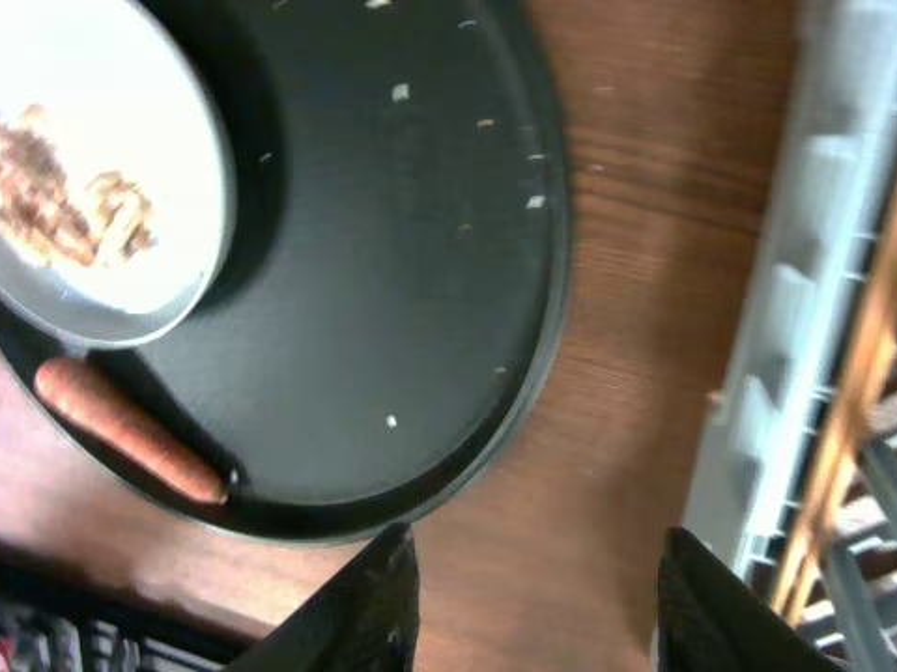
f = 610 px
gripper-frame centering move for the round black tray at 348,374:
9.7 cm left; 8.3 cm down
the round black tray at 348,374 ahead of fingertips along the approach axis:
21.3 cm
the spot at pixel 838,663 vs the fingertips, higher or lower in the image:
lower
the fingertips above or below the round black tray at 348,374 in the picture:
below
